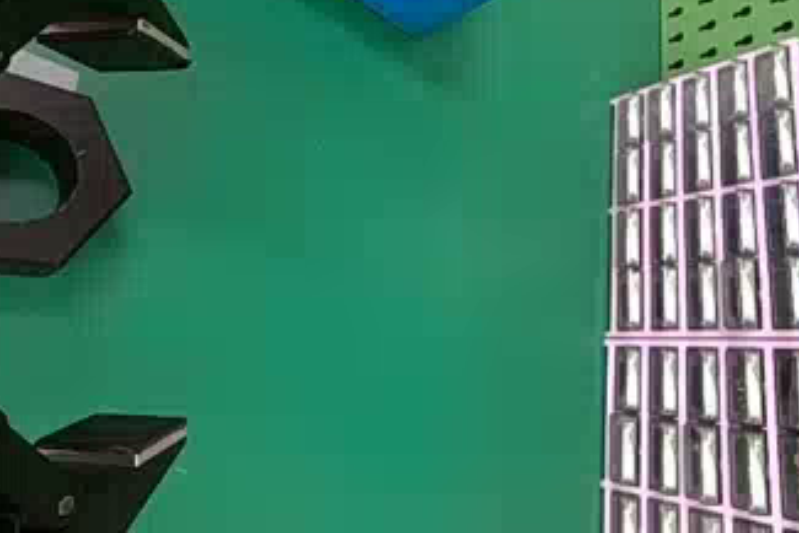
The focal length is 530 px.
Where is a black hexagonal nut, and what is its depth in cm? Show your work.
Location: (43, 116)
Endpoints: (58, 88), (60, 265)
Size in pixels = sqrt((60 - 58)**2 + (265 - 88)**2) = 177 px
Real size ~ 8.4 cm
Distance from the camera = focal length * real size / size in pixels = 530 * 8.4 / 177 = 25.2 cm
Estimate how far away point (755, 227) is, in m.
0.56
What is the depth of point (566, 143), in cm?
64.3
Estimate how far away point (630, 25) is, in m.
0.81
